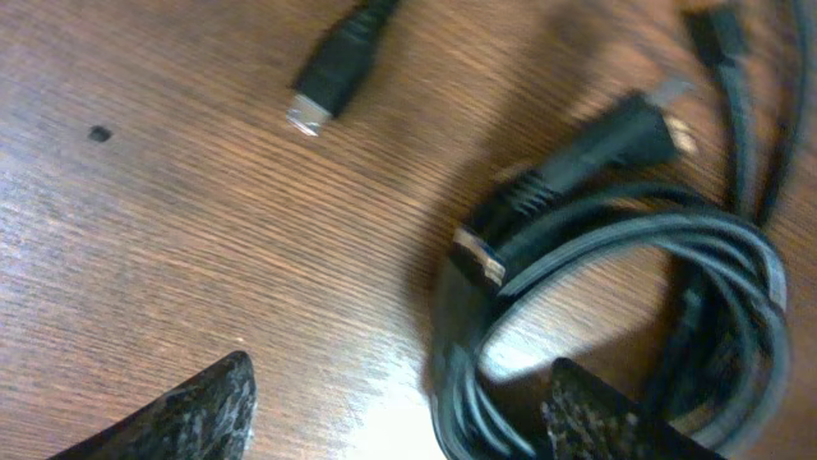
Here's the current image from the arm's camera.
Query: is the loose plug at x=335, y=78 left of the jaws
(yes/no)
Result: yes
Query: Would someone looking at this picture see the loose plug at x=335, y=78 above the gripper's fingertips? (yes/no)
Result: Yes.
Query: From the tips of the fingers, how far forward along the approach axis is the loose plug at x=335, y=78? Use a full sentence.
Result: The fingertips would come level with the loose plug at x=335, y=78 after a forward move of 5.4 cm.
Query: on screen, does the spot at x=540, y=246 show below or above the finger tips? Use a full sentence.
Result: In the image, the spot at x=540, y=246 is above the finger tips.
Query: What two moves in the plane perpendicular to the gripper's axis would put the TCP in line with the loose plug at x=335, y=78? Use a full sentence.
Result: Aligning the claw with the loose plug at x=335, y=78 in the gripper's own frame takes 2.0 cm to the left and 5.9 cm up.
